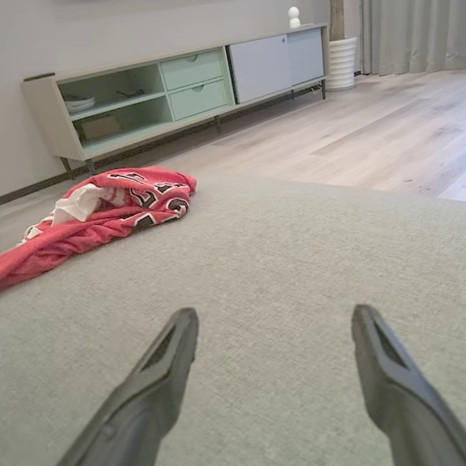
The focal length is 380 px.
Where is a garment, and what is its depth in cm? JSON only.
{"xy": [98, 215], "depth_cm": 39.6}
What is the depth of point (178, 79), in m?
2.023
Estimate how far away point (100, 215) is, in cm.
39.6
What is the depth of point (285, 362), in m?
0.213
